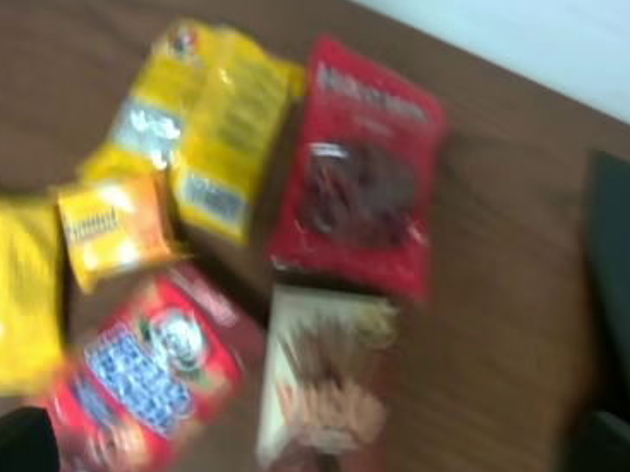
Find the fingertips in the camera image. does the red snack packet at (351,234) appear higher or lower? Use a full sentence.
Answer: The red snack packet at (351,234) is higher in the camera image.
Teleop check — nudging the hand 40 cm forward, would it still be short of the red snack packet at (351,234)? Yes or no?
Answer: no
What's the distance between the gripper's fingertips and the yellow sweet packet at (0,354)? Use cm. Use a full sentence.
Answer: The yellow sweet packet at (0,354) sits 26.6 cm from the gripper's fingertips.
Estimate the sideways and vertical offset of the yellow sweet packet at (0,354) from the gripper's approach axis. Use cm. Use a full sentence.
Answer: The in-plane displacement from the gripper axis to the yellow sweet packet at (0,354) amounts to 16.7 cm left and 11.6 cm down.
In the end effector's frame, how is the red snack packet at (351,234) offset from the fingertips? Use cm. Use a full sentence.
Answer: In the tool frame, the offset from the fingertips to the red snack packet at (351,234) is 2.8 cm right, 8.5 cm down and 26.0 cm forward.
